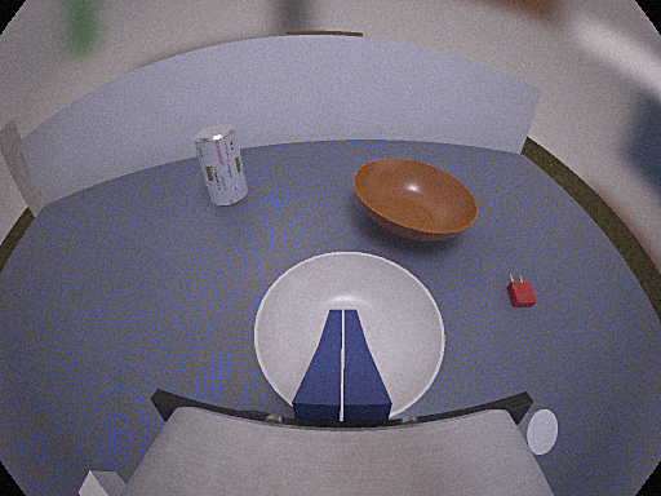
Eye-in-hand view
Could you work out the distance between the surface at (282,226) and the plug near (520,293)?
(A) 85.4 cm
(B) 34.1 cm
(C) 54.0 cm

(B)

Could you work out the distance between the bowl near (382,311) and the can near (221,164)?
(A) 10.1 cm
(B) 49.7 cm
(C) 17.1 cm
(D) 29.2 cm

(D)

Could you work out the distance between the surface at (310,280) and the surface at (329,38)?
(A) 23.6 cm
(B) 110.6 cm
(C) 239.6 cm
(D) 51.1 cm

(D)

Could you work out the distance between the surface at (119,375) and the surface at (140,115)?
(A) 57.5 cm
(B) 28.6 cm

(A)

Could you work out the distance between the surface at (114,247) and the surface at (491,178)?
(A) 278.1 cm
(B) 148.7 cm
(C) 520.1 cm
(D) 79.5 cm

(D)

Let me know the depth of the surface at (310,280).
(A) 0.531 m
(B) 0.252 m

(B)

